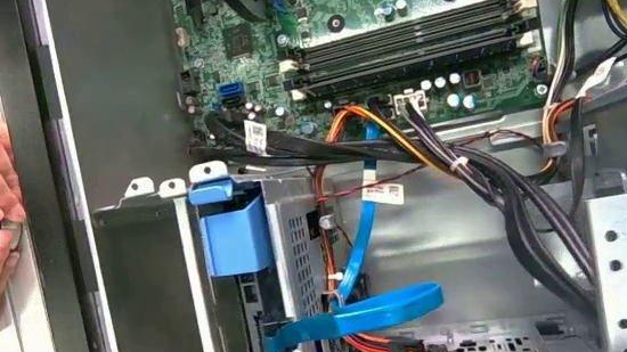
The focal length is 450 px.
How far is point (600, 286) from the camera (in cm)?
15.1
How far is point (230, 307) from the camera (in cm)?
19.8
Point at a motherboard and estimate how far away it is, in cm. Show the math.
Position in the image: (299, 29)
Opposite edges: (177, 38), (540, 38)
Span in the image = 540 - 177 = 363 px
Real span ~ 24.8 cm
Distance from the camera = focal length * real span / span in the image = 450 * 24.8 / 363 = 30.7 cm
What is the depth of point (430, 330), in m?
0.328
